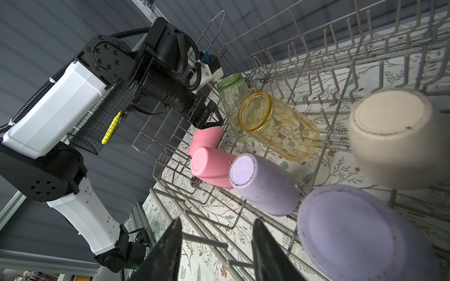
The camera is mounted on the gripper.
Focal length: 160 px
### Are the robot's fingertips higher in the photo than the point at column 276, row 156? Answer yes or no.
No.

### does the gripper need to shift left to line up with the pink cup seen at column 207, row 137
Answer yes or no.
Yes.

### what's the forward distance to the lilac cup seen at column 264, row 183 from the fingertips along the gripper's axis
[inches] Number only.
3.8

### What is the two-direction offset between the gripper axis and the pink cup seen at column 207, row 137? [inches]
0.9 to the left; 4.5 down

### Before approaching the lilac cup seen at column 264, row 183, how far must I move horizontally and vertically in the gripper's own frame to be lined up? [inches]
2.6 to the right; 2.3 down

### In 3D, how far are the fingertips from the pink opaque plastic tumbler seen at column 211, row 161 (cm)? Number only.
21.9

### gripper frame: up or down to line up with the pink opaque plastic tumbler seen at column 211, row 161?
down

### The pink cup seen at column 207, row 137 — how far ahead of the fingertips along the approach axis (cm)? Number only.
34.0

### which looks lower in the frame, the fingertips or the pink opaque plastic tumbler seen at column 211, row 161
The fingertips.

